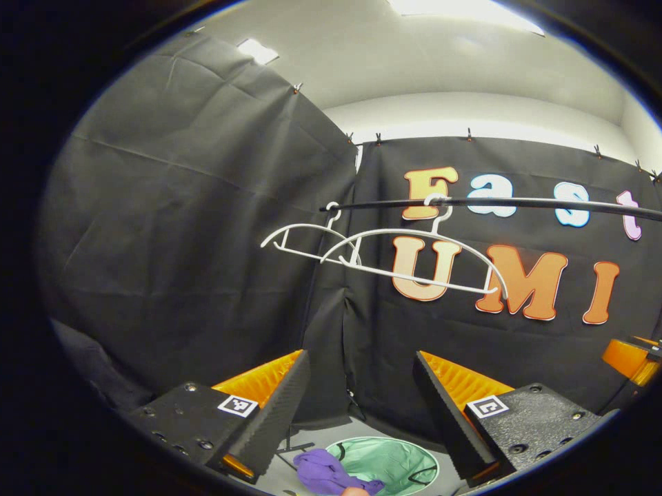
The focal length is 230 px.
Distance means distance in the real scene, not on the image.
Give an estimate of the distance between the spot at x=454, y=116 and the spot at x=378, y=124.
My estimate is 844 mm.

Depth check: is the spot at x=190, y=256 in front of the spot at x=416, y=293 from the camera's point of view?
yes

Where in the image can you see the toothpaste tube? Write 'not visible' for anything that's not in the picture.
not visible

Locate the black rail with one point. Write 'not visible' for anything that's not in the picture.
x=510, y=202

